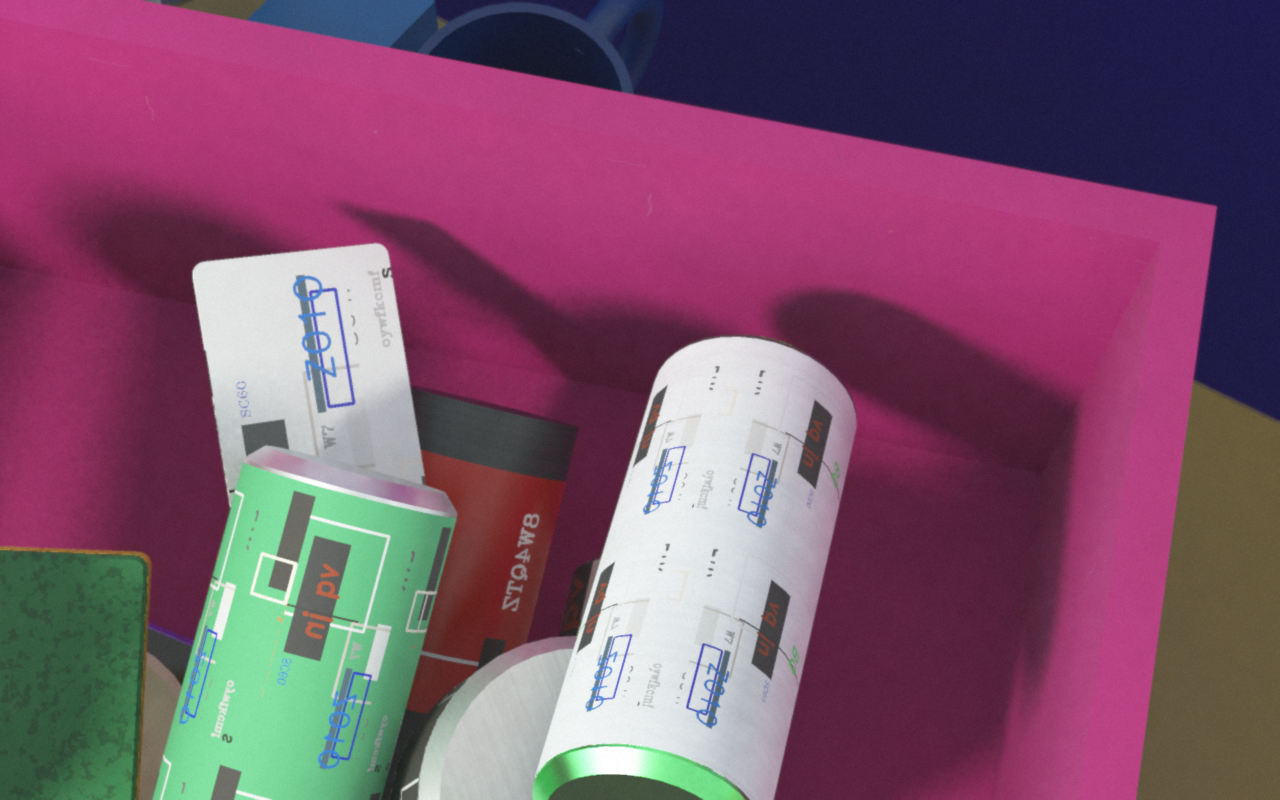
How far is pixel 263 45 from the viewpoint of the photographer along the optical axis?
58.2 cm

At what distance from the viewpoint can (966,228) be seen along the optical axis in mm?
581

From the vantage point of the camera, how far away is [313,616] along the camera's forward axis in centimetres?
55.3

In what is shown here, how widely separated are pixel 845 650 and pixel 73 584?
228mm

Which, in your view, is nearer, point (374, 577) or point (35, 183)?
point (374, 577)

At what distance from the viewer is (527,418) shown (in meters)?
0.629

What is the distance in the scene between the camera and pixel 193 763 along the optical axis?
21.94 inches

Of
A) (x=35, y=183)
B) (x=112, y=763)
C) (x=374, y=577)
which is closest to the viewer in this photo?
(x=374, y=577)

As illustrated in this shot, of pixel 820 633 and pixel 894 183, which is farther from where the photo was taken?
pixel 820 633

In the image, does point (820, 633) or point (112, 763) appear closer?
point (112, 763)

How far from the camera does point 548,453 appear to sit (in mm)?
635

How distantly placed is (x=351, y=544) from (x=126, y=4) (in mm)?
146

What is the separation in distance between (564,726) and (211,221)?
21.6 centimetres

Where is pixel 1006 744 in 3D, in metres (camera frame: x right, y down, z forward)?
(0.103, 0.097, 0.674)

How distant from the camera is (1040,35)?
118.0 cm

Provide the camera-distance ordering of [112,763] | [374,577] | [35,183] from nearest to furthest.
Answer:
[374,577] < [112,763] < [35,183]

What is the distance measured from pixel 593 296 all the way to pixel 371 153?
86 millimetres

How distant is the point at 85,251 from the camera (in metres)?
0.716

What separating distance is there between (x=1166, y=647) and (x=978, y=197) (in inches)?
7.76

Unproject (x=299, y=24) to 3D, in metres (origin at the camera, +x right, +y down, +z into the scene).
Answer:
(-0.106, -0.117, 0.747)

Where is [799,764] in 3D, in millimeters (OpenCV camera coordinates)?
(46, 105, 689)

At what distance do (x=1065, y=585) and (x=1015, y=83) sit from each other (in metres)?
0.656

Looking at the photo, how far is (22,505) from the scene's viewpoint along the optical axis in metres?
0.715
